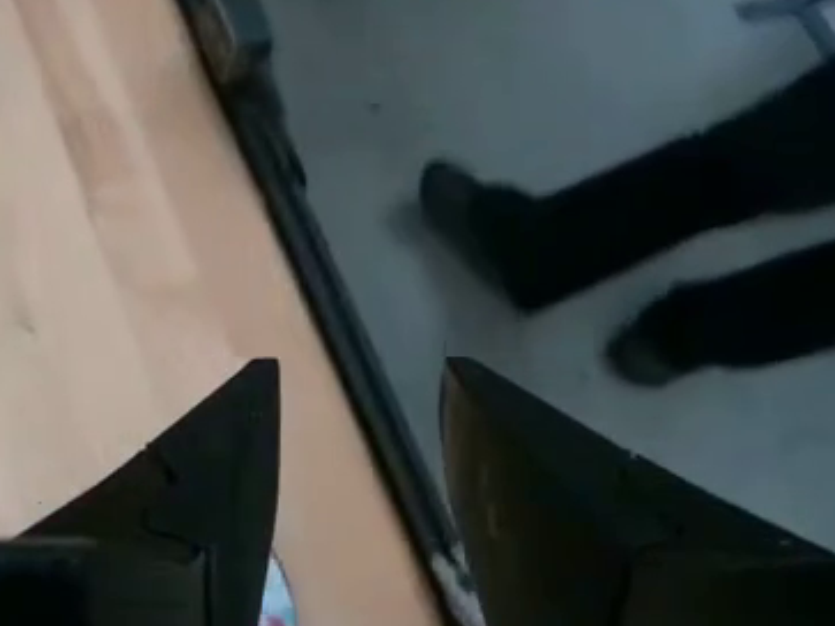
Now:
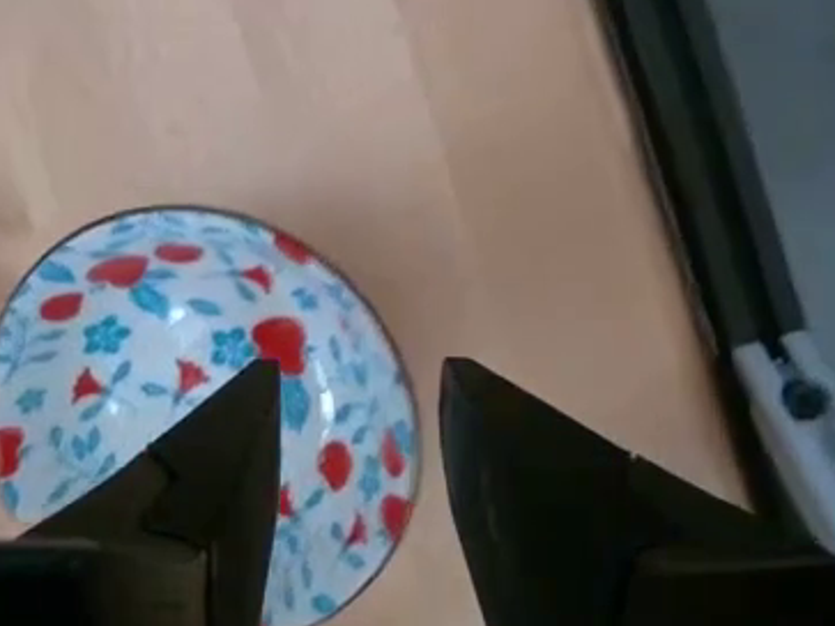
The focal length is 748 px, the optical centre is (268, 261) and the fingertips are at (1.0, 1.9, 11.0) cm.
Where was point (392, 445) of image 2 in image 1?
out of view
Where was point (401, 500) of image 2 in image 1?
out of view
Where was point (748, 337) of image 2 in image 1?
[436, 552]
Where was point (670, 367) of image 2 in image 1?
[401, 577]
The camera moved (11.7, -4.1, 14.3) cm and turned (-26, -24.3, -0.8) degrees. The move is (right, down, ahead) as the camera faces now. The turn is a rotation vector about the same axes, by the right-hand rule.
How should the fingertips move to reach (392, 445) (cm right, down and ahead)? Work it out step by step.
In image 1: out of view, so can't triangulate
Estimated depth ≈ 19.6 cm
Right of the camera = (x - centre x) × depth / focal length = (392 - 268) × 19.6 / 748 = 3.2 cm
Down from the camera = (y - centre y) × depth / focal length = (445 - 261) × 19.6 / 748 = 4.8 cm
From the fingertips = (right, down, depth) - fingertips = (3.2, 4.8, 19.6) - (1.0, 1.9, 11.0) = (2.2, 2.9, 8.6) cm
Would the fingertips close on that exact spot? no
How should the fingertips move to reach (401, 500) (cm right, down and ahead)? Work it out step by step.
In image 1: out of view, so can't triangulate
Estimated depth ≈ 19.5 cm
Right of the camera = (x - centre x) × depth / focal length = (401 - 268) × 19.5 / 748 = 3.5 cm
Down from the camera = (y - centre y) × depth / focal length = (500 - 261) × 19.5 / 748 = 6.2 cm
From the fingertips = (right, down, depth) - fingertips = (3.5, 6.2, 19.5) - (1.0, 1.9, 11.0) = (2.5, 4.3, 8.5) cm
Would the fingertips close on that exact spot? no
